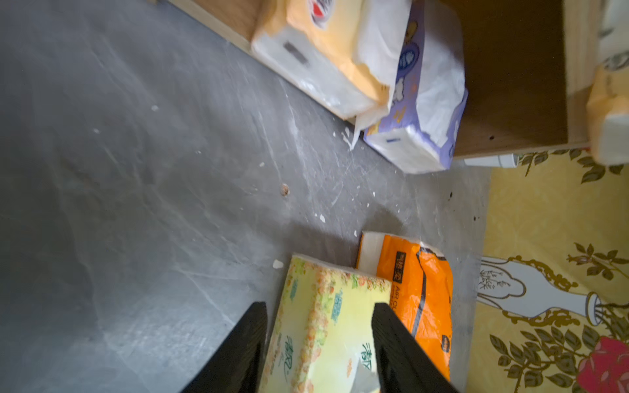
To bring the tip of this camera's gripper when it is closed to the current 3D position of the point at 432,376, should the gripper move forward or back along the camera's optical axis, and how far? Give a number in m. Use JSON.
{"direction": "back", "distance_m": 0.037}

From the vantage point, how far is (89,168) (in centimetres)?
11.3

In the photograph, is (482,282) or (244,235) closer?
(244,235)

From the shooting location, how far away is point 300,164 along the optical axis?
201mm

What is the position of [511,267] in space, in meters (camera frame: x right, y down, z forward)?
(0.539, 0.198, 0.604)

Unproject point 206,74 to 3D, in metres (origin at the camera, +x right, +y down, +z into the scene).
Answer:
(-0.075, -0.074, 0.150)

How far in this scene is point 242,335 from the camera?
0.073 metres

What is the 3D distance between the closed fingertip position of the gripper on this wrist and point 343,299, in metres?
0.073

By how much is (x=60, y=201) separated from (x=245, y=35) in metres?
0.134

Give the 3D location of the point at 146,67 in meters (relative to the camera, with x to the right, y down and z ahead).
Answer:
(-0.099, -0.068, 0.128)

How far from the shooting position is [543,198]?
629 mm

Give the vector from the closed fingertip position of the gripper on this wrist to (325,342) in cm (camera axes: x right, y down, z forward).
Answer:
(0.6, 4.7, 5.5)

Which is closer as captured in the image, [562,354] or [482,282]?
[562,354]

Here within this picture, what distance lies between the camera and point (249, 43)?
0.149 metres

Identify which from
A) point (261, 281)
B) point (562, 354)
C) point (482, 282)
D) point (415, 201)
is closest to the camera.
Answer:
point (261, 281)

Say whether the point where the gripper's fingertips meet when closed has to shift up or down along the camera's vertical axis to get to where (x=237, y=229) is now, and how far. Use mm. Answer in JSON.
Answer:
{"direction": "up", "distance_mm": 24}

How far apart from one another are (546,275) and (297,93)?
29.64 inches

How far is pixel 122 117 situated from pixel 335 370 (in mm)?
202

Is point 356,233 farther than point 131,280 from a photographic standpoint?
Yes

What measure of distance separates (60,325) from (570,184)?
96.8 cm

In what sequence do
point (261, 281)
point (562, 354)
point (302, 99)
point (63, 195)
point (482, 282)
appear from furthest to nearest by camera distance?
point (482, 282), point (562, 354), point (302, 99), point (261, 281), point (63, 195)

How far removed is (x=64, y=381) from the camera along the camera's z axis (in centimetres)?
10.6

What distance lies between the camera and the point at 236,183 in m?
0.162

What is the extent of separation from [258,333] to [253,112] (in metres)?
0.142

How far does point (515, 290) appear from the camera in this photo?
1.901ft

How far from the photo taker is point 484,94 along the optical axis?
0.853 feet

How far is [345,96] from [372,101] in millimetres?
21
